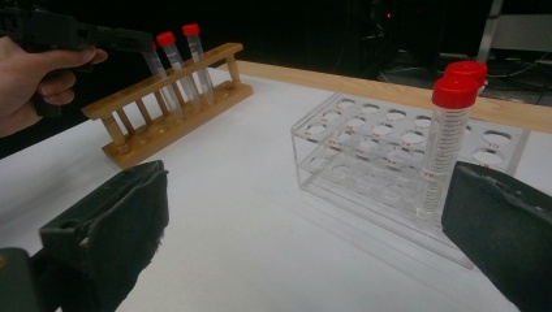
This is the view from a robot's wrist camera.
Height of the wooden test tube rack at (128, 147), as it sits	0.08 m
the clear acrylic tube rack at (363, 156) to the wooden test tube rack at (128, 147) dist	0.31 m
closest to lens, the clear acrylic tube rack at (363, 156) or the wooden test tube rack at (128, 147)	the clear acrylic tube rack
